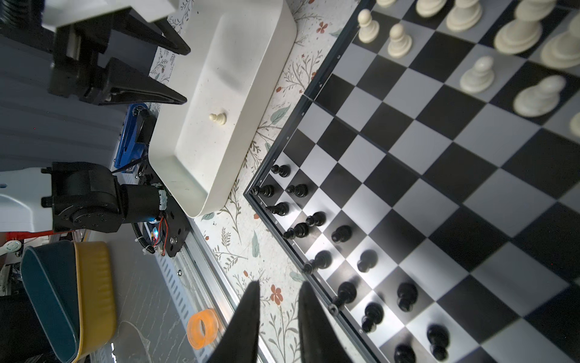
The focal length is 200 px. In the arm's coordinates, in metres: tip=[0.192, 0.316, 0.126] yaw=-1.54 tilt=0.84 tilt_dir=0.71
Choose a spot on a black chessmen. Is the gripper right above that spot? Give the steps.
Black chessmen: pixel (373, 310)
Where the gripper would land: (342, 255)
Error right in the picture ≈ 0.022 m
Error up in the picture ≈ -0.034 m
Picture right, in the arm's axes = (cos(yaw), sin(yaw)) = (cos(-1.54), sin(-1.54)) = (0.031, -1.000)
Picture up, in the arm's axes = (-sin(yaw), cos(yaw)) = (1.000, 0.031)
Move = error right × picture right + error up × picture up = 0.022 × (0.031, -1.000) + (-0.034) × (1.000, 0.031) = (-0.033, -0.023) m
Goal = tip + move = (0.192, 0.316) + (-0.033, -0.023) = (0.159, 0.293) m
Distance to move = √((-0.033)² + (-0.023)²) = 0.040 m
Lined up (within 0.02 m)? 0.040 ≥ 0.02, so no
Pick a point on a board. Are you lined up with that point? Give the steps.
Board: pixel (448, 179)
Where the gripper would land: (342, 255)
Error right in the picture ≈ 0.074 m
Error up in the picture ≈ 0.055 m
Picture right, in the arm's axes = (cos(yaw), sin(yaw)) = (cos(-1.54), sin(-1.54)) = (0.031, -1.000)
Picture up, in the arm's axes = (-sin(yaw), cos(yaw)) = (1.000, 0.031)
Move = error right × picture right + error up × picture up = 0.074 × (0.031, -1.000) + 0.055 × (1.000, 0.031) = (0.057, -0.072) m
Goal = tip + move = (0.192, 0.316) + (0.057, -0.072) = (0.249, 0.244) m
Distance to move = √(0.057² + (-0.072)²) = 0.092 m
Lined up (within 0.02 m)? 0.092 ≥ 0.02, so no
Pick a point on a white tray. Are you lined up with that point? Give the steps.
White tray: pixel (240, 39)
Where the gripper would land: (342, 255)
Error right in the picture ≈ -0.137 m
Error up in the picture ≈ 0.264 m
Picture right, in the arm's axes = (cos(yaw), sin(yaw)) = (cos(-1.54), sin(-1.54)) = (0.031, -1.000)
Picture up, in the arm's axes = (-sin(yaw), cos(yaw)) = (1.000, 0.031)
Move = error right × picture right + error up × picture up = -0.137 × (0.031, -1.000) + 0.264 × (1.000, 0.031) = (0.260, 0.145) m
Goal = tip + move = (0.192, 0.316) + (0.260, 0.145) = (0.452, 0.461) m
Distance to move = √(0.260² + 0.145²) = 0.298 m
Lined up (within 0.02 m)? 0.298 ≥ 0.02, so no
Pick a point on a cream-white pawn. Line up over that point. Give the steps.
Cream-white pawn: pixel (476, 80)
Where the gripper would land: (342, 255)
Error right in the picture ≈ 0.092 m
Error up in the picture ≈ 0.109 m
Picture right, in the arm's axes = (cos(yaw), sin(yaw)) = (cos(-1.54), sin(-1.54)) = (0.031, -1.000)
Picture up, in the arm's axes = (-sin(yaw), cos(yaw)) = (1.000, 0.031)
Move = error right × picture right + error up × picture up = 0.092 × (0.031, -1.000) + 0.109 × (1.000, 0.031) = (0.112, -0.089) m
Goal = tip + move = (0.192, 0.316) + (0.112, -0.089) = (0.304, 0.227) m
Distance to move = √(0.112² + (-0.089)²) = 0.143 m
Lined up already (within 0.02 m)? 0.143 ≥ 0.02, so no
